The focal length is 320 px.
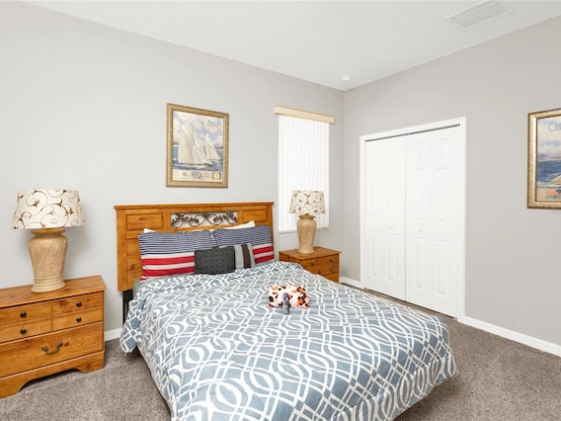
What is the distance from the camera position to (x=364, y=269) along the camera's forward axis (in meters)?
4.33

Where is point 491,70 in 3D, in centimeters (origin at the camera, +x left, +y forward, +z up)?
(-199, 309, 132)

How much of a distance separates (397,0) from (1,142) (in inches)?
125

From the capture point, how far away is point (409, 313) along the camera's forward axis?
6.65ft

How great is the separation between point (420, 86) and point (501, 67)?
0.78 meters

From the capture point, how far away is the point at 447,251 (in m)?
3.45

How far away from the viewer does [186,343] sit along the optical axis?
1.57 meters

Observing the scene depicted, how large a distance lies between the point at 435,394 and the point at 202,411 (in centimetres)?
164

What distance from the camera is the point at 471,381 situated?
2258mm

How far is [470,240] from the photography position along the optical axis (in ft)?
10.7

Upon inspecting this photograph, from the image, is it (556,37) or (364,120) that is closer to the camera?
(556,37)

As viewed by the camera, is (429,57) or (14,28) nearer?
(14,28)

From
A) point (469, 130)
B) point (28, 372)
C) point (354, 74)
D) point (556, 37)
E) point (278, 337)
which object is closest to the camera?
point (278, 337)

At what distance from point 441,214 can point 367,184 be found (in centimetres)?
105

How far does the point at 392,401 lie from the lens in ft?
5.17

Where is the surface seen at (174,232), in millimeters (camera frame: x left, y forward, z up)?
(958, 2856, -200)

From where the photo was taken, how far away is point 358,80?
4.09 metres

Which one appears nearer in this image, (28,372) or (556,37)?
(28,372)

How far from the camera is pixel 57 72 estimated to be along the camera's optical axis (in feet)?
8.30

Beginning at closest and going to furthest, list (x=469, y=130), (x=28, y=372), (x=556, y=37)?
(x=28, y=372) → (x=556, y=37) → (x=469, y=130)

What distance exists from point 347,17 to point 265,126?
1.45 m

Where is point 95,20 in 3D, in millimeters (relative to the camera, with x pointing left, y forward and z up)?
(1564, 2655, 1603)

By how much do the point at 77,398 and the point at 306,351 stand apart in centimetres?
158
